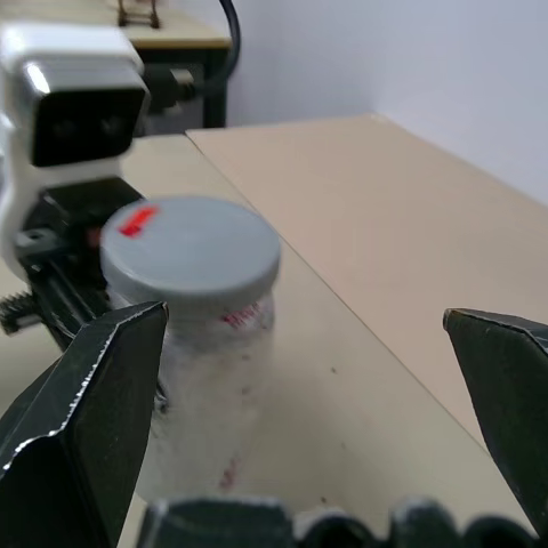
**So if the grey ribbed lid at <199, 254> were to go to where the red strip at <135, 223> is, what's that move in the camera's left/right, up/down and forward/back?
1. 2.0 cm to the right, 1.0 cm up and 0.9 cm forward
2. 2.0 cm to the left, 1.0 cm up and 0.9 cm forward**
2

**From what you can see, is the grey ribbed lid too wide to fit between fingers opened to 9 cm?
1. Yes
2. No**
2

